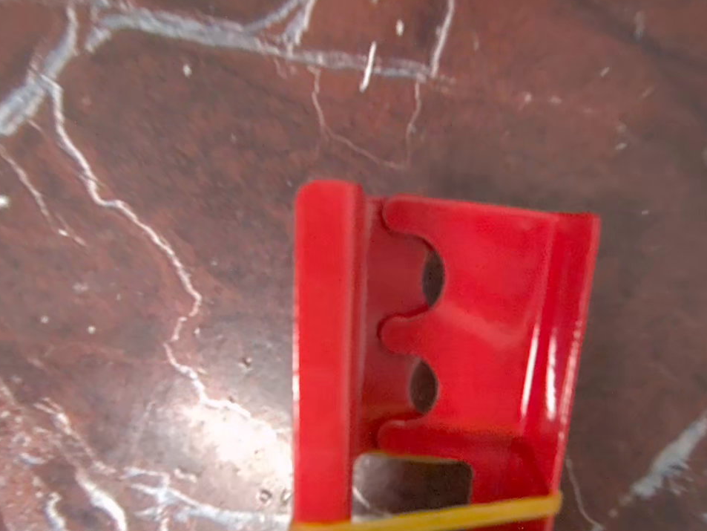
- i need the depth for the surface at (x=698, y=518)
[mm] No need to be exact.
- 93 mm.
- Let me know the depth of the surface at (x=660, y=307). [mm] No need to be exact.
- 98 mm.
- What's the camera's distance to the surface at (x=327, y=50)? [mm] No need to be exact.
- 118 mm.
